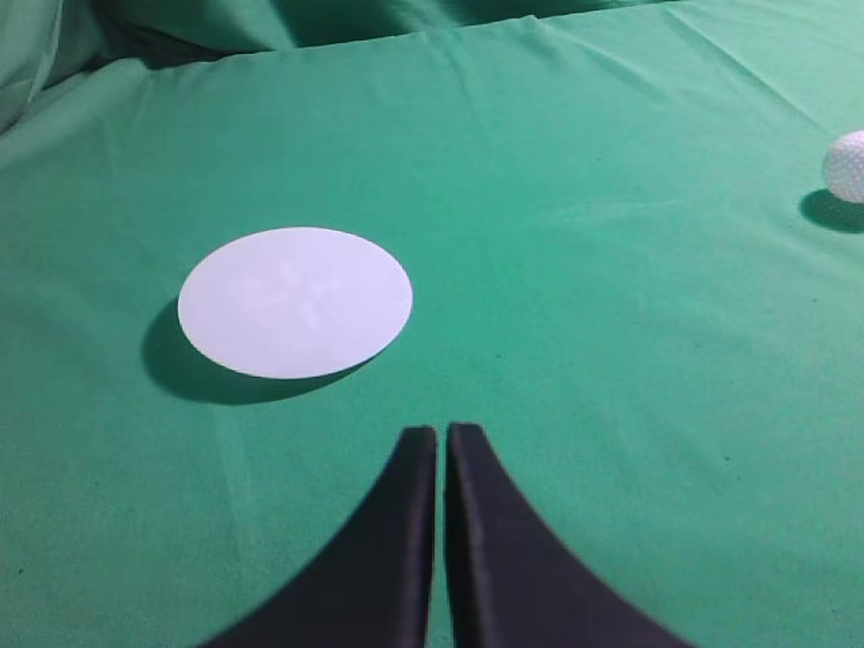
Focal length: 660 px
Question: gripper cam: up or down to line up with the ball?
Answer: up

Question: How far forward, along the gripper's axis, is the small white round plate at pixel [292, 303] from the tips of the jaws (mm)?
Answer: 214

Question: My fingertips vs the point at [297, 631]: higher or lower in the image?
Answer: Higher

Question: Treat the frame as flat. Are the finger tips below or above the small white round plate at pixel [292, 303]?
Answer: Below

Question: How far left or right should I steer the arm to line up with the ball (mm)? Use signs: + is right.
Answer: 214

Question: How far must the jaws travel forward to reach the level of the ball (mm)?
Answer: 259

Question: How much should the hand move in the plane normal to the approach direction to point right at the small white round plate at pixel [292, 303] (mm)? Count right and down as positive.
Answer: (-75, 49)

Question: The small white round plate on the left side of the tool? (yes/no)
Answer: Yes

